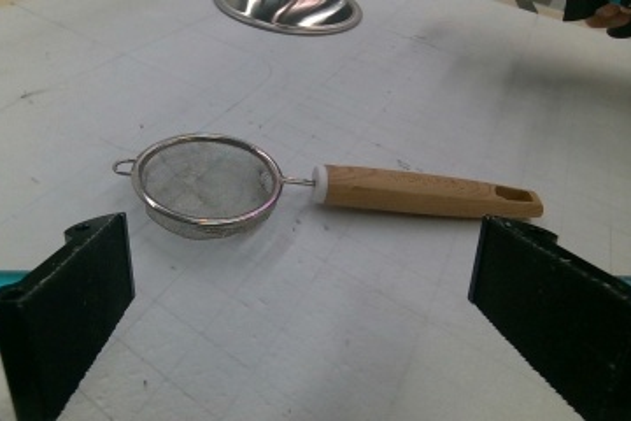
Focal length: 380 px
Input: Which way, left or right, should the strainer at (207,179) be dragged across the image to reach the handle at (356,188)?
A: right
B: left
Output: A
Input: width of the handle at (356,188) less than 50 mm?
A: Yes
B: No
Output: A
